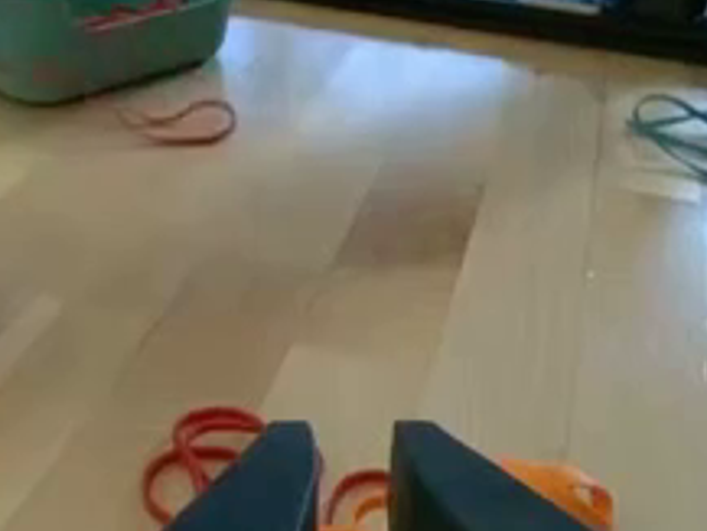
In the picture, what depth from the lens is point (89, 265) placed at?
1.256ft

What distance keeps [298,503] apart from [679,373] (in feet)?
1.00

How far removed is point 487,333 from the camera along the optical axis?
1.223 ft

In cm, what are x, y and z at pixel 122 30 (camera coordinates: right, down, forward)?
(-11.3, -11.3, 50.3)

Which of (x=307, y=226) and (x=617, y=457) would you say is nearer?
(x=617, y=457)

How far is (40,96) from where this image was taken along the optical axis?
1.629ft

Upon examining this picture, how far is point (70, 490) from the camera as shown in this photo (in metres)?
0.28

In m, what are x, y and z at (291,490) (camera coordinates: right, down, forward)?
(-0.005, 0.019, 0.087)

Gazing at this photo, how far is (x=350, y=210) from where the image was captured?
0.44 m

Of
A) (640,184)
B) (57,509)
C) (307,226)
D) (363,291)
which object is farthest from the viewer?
(640,184)

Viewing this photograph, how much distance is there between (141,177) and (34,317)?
112mm

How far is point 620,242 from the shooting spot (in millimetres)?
440

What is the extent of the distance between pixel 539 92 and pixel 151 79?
20.5 centimetres

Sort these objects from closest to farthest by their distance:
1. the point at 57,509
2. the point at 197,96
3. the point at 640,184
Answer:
the point at 57,509 → the point at 640,184 → the point at 197,96

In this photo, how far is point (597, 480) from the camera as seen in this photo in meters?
0.31

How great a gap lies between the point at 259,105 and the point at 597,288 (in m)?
0.20

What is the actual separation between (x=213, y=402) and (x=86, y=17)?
0.35m

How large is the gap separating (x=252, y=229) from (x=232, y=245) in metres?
0.02

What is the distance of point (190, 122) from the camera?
50.0 centimetres

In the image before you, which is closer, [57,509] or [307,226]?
[57,509]

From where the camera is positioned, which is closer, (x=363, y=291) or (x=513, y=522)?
(x=513, y=522)

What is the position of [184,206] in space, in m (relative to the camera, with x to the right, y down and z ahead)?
(-0.071, -0.024, 0.430)

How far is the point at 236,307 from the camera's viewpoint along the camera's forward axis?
37.0cm
